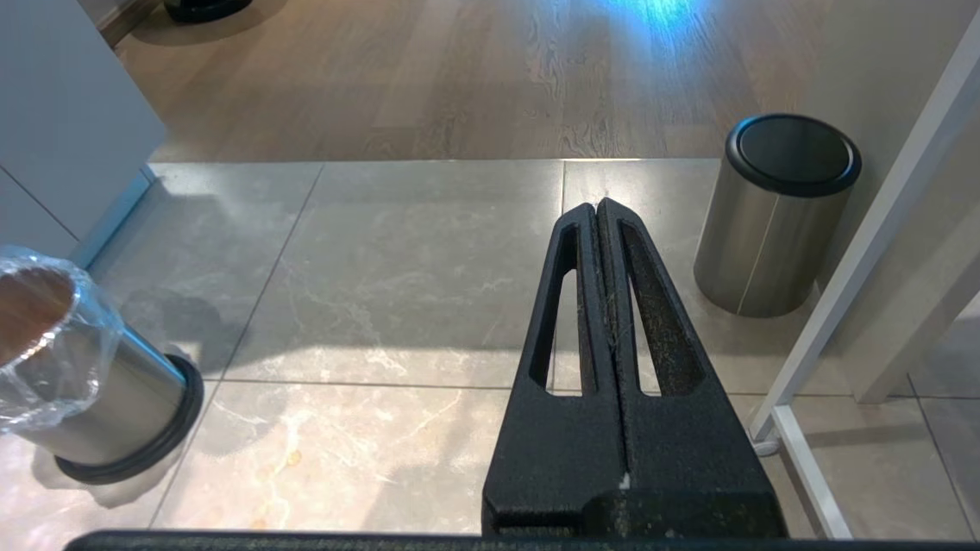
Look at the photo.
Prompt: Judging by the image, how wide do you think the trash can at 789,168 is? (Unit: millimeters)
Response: The true width of the trash can at 789,168 is 197 mm.

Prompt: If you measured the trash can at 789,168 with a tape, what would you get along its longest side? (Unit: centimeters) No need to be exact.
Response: At its longest, the trash can at 789,168 measures roughly 36 cm.

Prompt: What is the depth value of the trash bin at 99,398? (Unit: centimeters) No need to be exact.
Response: The trash bin at 99,398 is at a depth of 77 cm.

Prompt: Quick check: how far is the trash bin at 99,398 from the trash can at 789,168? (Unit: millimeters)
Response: A string stretched from the trash bin at 99,398 to the trash can at 789,168 would measure 1055 mm.

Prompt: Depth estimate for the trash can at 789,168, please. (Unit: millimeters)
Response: In this image, the depth of the trash can at 789,168 is roughly 846 mm.

